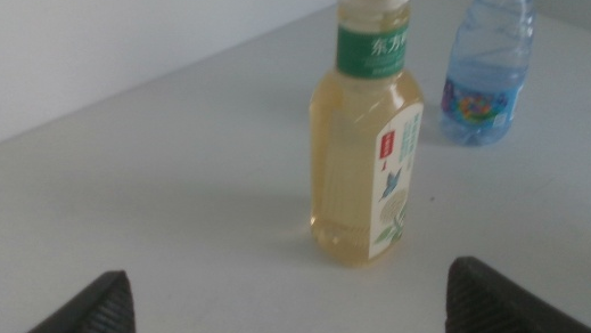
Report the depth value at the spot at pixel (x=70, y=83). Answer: approximately 0.546 meters
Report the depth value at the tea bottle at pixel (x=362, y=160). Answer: approximately 0.320 meters
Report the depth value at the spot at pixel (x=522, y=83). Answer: approximately 0.454 meters
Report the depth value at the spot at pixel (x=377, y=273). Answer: approximately 0.381 meters
